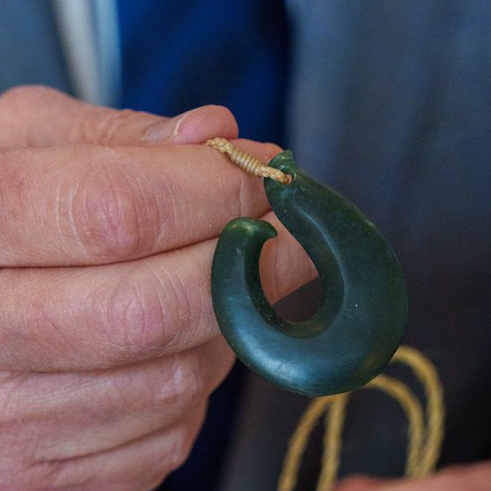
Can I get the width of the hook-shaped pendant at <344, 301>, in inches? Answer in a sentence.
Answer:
The width of the hook-shaped pendant at <344, 301> is 2.3 inches.
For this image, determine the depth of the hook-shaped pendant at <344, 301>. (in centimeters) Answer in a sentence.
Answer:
The hook-shaped pendant at <344, 301> sits 38.9 centimeters from the camera.
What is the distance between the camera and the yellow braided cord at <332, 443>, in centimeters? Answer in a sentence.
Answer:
The camera sees the yellow braided cord at <332, 443> at a depth of 50.0 centimeters.
